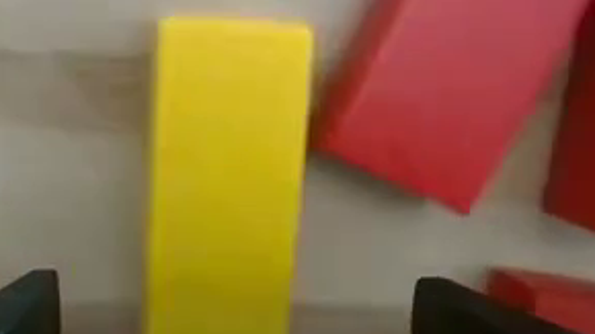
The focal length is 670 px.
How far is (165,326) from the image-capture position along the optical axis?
4.36 inches

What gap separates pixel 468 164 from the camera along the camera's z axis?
0.118 m

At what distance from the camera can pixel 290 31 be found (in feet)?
0.350

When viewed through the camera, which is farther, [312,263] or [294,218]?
[312,263]

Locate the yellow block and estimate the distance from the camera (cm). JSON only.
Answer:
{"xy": [226, 220], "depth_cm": 11.0}

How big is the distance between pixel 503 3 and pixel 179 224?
63 millimetres

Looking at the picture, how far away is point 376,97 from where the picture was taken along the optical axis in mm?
112

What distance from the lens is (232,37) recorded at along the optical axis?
10.6cm

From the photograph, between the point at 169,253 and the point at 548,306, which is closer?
the point at 169,253

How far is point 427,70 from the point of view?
113 mm

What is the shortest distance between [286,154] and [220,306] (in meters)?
0.028

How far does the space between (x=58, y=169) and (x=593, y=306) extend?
10.2 cm

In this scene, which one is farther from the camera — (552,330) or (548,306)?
(548,306)

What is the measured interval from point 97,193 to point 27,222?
0.57 inches

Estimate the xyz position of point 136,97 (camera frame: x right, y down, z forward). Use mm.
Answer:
(-30, -13, 119)

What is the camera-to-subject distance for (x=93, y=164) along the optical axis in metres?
0.120

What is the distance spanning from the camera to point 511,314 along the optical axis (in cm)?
9.5

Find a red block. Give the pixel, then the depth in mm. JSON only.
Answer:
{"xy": [474, 35], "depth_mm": 113}

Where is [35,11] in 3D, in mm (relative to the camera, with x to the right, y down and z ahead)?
(-46, -28, 112)
